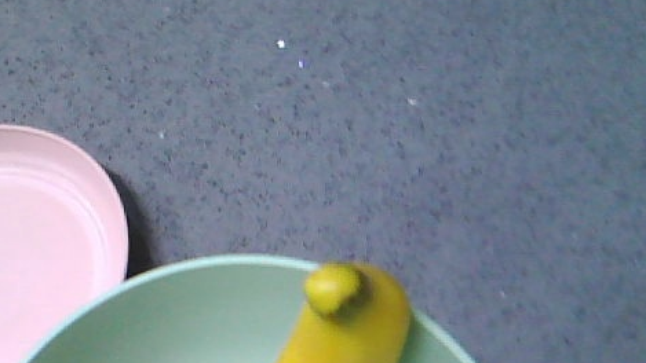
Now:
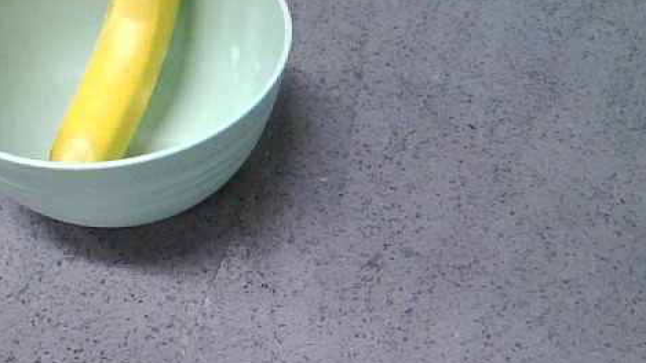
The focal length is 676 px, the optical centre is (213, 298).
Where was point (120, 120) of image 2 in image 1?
out of view
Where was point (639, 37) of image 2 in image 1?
out of view
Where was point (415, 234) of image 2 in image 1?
out of view
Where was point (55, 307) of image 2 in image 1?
out of view
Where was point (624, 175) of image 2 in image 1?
out of view
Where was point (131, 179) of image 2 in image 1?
out of view
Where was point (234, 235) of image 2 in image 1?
out of view
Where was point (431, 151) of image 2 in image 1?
out of view
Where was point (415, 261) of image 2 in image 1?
out of view
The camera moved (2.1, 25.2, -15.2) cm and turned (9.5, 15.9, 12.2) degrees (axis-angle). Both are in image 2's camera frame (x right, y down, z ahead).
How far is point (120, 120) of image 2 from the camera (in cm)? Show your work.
In image 1: out of view, so can't triangulate
Depth: about 38.8 cm
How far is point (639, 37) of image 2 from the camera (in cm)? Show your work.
In image 1: out of view, so can't triangulate
Depth: about 48.5 cm
